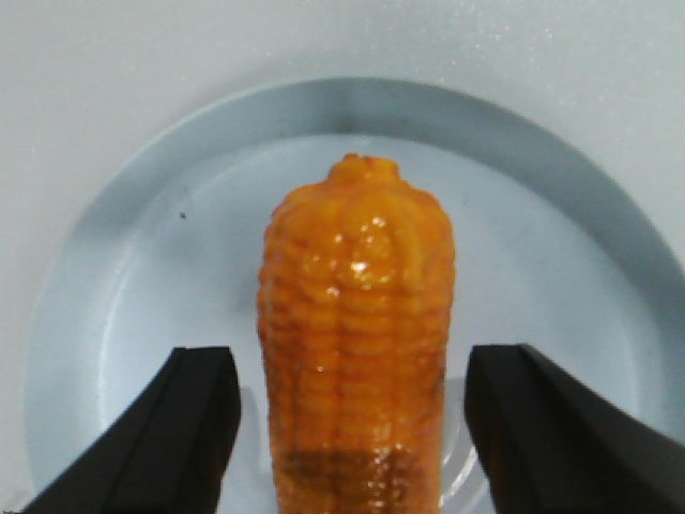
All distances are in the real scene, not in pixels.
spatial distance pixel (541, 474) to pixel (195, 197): 11.9 centimetres.
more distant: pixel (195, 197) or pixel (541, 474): Pixel (195, 197).
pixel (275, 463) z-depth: 11.7 centimetres.
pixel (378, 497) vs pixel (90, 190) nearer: Pixel (378, 497).
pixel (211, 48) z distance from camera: 15.7 centimetres.
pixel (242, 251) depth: 15.9 centimetres.
